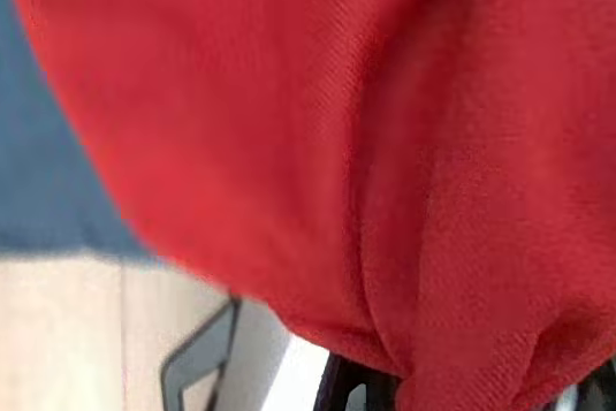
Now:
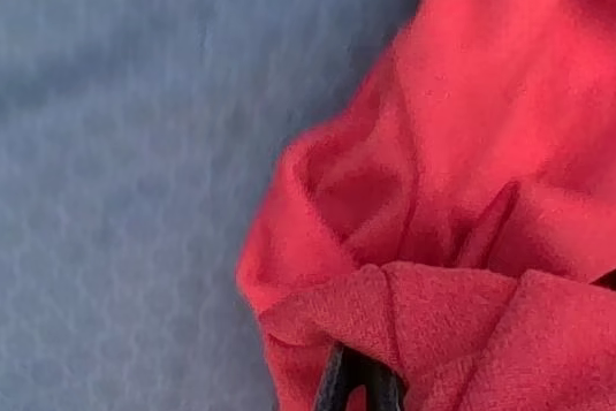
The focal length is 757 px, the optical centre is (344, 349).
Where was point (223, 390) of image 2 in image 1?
out of view
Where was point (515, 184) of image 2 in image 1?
out of view
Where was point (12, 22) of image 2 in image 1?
out of view
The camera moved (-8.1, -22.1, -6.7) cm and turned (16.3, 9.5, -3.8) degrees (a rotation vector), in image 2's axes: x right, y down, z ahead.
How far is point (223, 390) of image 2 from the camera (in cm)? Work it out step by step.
In image 1: out of view, so can't triangulate
Estimated depth ≈ 17.2 cm
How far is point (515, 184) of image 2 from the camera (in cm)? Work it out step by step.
In image 1: out of view, so can't triangulate
Estimated depth ≈ 13.9 cm
